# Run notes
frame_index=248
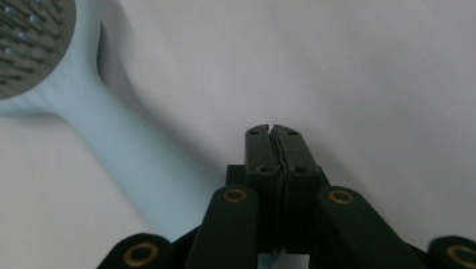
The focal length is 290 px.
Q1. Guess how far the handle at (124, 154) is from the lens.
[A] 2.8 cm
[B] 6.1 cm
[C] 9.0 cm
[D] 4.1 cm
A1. C

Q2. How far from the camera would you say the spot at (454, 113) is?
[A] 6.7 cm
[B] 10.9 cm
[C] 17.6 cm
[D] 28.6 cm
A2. B

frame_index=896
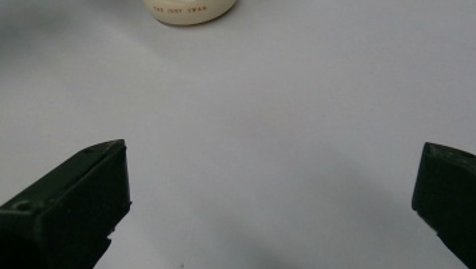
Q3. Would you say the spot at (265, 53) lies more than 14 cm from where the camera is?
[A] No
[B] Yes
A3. B

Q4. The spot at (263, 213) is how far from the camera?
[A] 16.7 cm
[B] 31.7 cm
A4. A

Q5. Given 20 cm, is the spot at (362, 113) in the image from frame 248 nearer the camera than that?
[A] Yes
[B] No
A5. A

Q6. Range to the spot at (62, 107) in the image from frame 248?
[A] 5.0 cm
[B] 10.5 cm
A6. B

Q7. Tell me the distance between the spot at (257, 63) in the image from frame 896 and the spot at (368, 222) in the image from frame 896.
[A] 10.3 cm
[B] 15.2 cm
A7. B

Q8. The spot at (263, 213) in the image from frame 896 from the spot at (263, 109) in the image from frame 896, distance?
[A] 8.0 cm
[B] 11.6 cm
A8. A

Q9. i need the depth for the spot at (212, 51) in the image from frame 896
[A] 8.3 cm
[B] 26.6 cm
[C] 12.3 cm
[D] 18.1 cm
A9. B

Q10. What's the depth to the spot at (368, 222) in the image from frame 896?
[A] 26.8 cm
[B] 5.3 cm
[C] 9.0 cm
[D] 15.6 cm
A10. D

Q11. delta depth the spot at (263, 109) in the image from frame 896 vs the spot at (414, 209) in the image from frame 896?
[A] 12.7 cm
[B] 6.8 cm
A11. A

